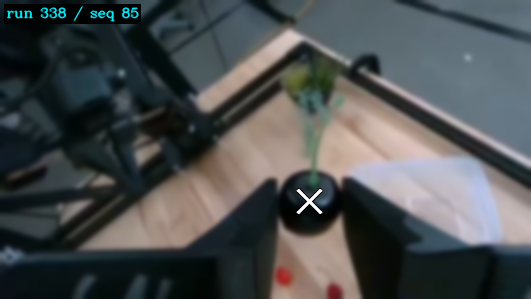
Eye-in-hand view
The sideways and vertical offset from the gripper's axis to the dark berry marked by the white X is 0.2 centimetres to the left and 0.1 centimetres down.
